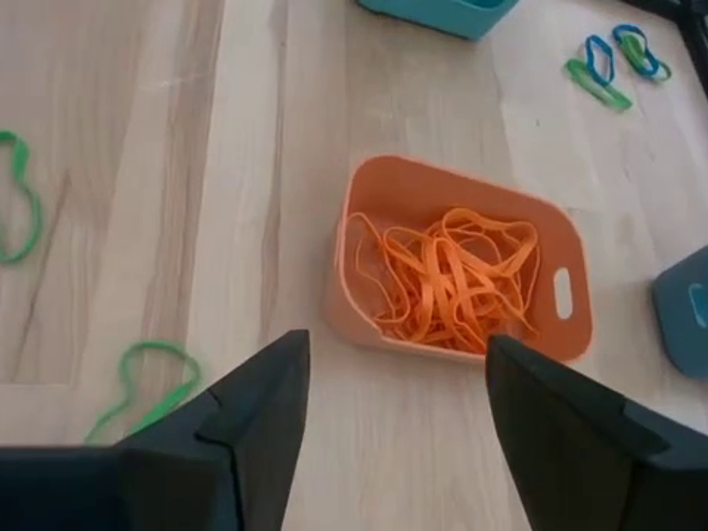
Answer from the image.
[request] Estimate the camera's range to the desk seen at (149, 89).
[reply] 11.8 in.
[request] Estimate the camera's range to the point at (47, 325).
[reply] 9.0 in.
[request] Estimate the camera's range to the point at (250, 179).
[reply] 11.8 in.
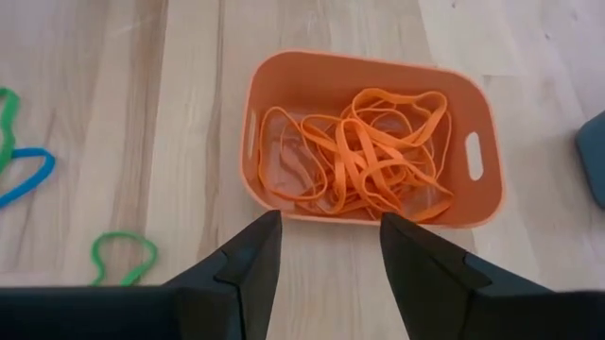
[request] Estimate the camera's range to the orange basket seen at (283, 70).
[reply] 7.8 in.
[request] Estimate the camera's range to the point at (591, 77).
[reply] 11.7 in.
[request] Estimate the camera's range to the point at (459, 220).
[reply] 7.5 in.
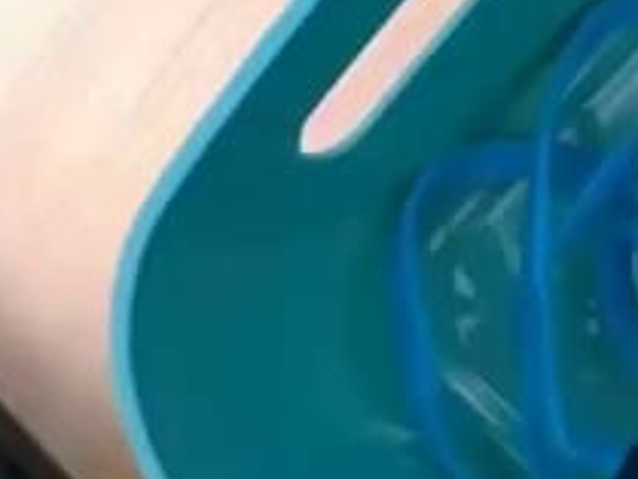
[request] Estimate the camera's range to the point at (41, 80).
[reply] 7.5 in.
[request] Estimate the camera's range to the turquoise basket seen at (261, 248).
[reply] 5.0 in.
[request] Estimate the camera's range to the point at (404, 221).
[reply] 5.7 in.
